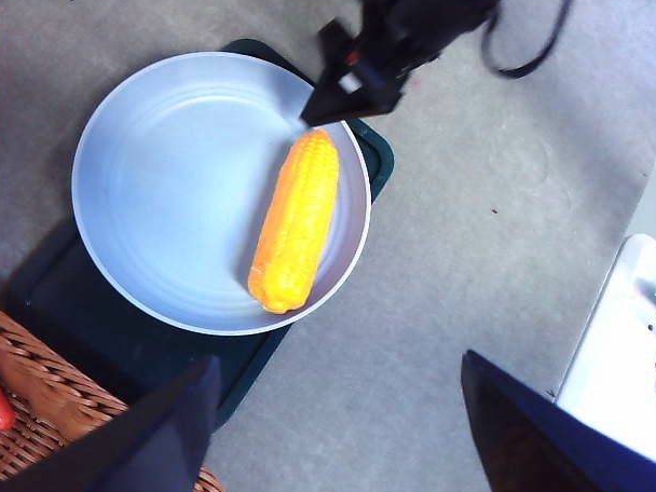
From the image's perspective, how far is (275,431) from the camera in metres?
0.350

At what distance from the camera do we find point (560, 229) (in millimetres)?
450

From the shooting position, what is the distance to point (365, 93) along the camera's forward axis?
1.017 ft

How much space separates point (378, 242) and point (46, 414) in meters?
0.254

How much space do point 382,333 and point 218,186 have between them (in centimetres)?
17.0

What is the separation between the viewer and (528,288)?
42.9 cm

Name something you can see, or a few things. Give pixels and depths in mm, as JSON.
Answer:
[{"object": "corn", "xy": [298, 220], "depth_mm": 336}, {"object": "plate", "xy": [151, 185], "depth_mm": 355}]

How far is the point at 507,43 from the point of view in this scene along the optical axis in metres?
0.474

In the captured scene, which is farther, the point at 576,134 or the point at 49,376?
the point at 576,134

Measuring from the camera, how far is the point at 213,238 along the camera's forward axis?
0.359 meters

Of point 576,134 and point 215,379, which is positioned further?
point 576,134

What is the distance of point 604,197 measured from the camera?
18.54 inches

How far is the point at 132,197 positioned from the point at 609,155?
440 mm

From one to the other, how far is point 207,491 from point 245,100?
0.895ft

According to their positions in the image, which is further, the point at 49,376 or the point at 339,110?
the point at 339,110

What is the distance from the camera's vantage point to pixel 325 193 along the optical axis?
0.350 m

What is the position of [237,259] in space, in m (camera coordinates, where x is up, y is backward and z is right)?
(-0.010, -0.360, -0.066)

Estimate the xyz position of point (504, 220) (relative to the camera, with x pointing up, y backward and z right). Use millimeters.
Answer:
(23, -436, 158)
